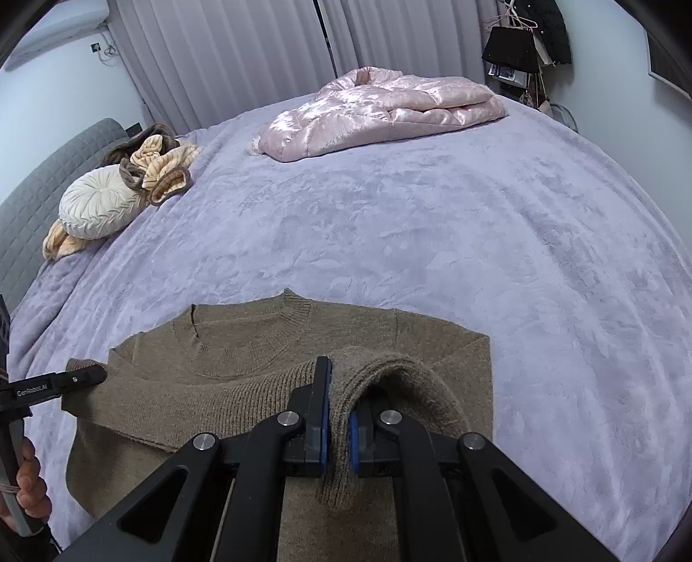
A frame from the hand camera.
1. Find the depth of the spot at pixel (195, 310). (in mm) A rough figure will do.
~298 mm
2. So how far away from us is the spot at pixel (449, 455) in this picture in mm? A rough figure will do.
~62 mm
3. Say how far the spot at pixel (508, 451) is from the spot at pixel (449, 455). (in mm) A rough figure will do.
~134 mm
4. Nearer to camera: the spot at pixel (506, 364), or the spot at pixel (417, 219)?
The spot at pixel (506, 364)
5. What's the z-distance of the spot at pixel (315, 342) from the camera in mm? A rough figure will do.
~229 mm
